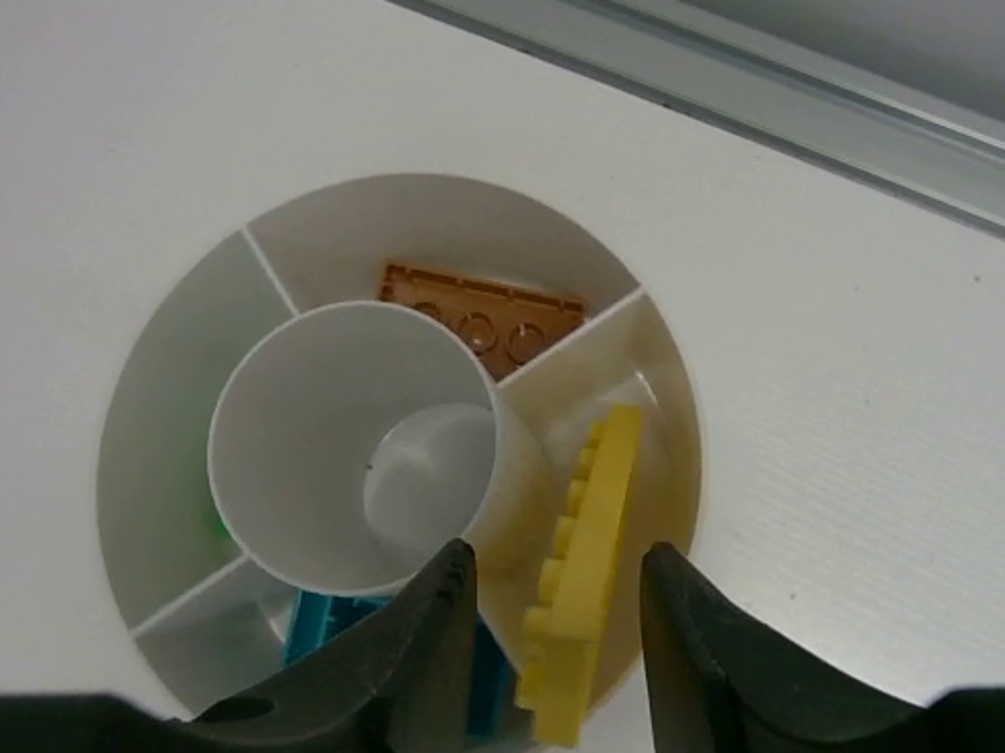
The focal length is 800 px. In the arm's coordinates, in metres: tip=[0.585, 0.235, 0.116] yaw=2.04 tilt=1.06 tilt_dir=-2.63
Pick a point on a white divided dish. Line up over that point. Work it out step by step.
White divided dish: at (204, 609)
Going straight down, the gripper lands at: (560, 564)
Offset right in the picture ≈ -0.096 m
Offset up in the picture ≈ -0.008 m
Picture right, in the arm's axes = (cos(yaw), sin(yaw)) = (cos(2.04), sin(2.04)) = (-0.452, 0.892)
Picture up, in the arm's axes = (-sin(yaw), cos(yaw)) = (-0.892, -0.452)
Move = offset right · picture right + offset up · picture up = -0.096 · (-0.452, 0.892) + (-0.008) · (-0.892, -0.452) = (0.051, -0.082) m
Target = tip + move = (0.585, 0.235) + (0.051, -0.082) = (0.636, 0.153) m
Length of the move = √(0.051² + (-0.082)²) = 0.097 m
Lined up already (within 0.02 m)? 0.097 ≥ 0.02, so no
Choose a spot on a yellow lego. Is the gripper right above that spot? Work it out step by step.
Yellow lego: at (565, 626)
Going straight down, the gripper lands at: (560, 564)
Offset right in the picture ≈ 0.001 m
Offset up in the picture ≈ -0.011 m
Picture right, in the arm's axes = (cos(yaw), sin(yaw)) = (cos(2.04), sin(2.04)) = (-0.452, 0.892)
Picture up, in the arm's axes = (-sin(yaw), cos(yaw)) = (-0.892, -0.452)
Move = offset right · picture right + offset up · picture up = 0.001 · (-0.452, 0.892) + (-0.011) · (-0.892, -0.452) = (0.009, 0.006) m
Target = tip + move = (0.585, 0.235) + (0.009, 0.006) = (0.594, 0.241) m
Length of the move = √(0.009² + 0.006²) = 0.011 m
Lined up (within 0.02 m)? 0.011 < 0.02, so yes
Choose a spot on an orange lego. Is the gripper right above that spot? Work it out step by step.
Orange lego: at (506, 321)
Going straight down, the gripper lands at: (560, 564)
Offset right in the picture ≈ -0.021 m
Offset up in the picture ≈ 0.076 m
Picture right, in the arm's axes = (cos(yaw), sin(yaw)) = (cos(2.04), sin(2.04)) = (-0.452, 0.892)
Picture up, in the arm's axes = (-sin(yaw), cos(yaw)) = (-0.892, -0.452)
Move = offset right · picture right + offset up · picture up = -0.021 · (-0.452, 0.892) + 0.076 · (-0.892, -0.452) = (-0.058, -0.053) m
Target = tip + move = (0.585, 0.235) + (-0.058, -0.053) = (0.527, 0.182) m
Length of the move = √((-0.058)² + (-0.053)²) = 0.079 m
Lined up (within 0.02 m)? 0.079 ≥ 0.02, so no
